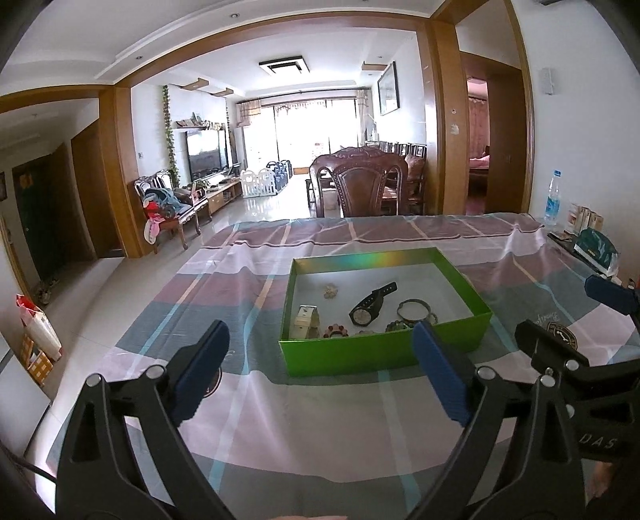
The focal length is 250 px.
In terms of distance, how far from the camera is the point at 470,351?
11.42 inches

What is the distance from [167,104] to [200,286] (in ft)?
12.947

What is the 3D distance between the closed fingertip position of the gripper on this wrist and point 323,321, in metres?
0.272

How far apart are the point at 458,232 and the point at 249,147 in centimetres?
586.2

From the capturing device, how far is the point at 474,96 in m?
4.244

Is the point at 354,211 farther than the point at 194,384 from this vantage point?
Yes

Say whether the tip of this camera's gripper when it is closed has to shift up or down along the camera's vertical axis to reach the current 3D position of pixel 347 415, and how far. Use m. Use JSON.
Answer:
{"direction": "down", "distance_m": 0.152}

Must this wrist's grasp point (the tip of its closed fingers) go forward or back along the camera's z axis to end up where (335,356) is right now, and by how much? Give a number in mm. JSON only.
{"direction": "forward", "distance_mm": 144}

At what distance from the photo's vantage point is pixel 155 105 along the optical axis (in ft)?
8.436

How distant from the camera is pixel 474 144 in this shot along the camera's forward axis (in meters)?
4.845

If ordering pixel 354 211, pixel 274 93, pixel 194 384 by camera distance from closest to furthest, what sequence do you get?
1. pixel 194 384
2. pixel 354 211
3. pixel 274 93

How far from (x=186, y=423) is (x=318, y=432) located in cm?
16.7

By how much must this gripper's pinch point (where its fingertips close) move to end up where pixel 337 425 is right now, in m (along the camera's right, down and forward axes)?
(0.019, 0.158, 0.097)

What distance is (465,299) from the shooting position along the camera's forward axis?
334mm

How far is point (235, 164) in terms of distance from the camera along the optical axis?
526.1 cm

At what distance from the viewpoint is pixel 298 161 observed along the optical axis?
5.658m

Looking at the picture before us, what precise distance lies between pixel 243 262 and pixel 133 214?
2.893m

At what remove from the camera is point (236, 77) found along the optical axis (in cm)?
350.6

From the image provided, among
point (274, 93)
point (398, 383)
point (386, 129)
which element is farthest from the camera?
point (274, 93)

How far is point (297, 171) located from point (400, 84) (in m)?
3.420

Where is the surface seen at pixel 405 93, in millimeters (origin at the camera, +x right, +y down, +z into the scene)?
(1201, -2275, 2813)

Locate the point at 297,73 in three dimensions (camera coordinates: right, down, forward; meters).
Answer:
(-0.441, -3.495, 3.836)

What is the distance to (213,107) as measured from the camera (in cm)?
420.3

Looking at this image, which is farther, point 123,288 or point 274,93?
point 274,93

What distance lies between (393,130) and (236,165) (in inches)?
139.66

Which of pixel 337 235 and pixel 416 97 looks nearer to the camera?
pixel 337 235

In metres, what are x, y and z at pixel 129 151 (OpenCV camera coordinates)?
(-2.431, -1.302, 2.219)
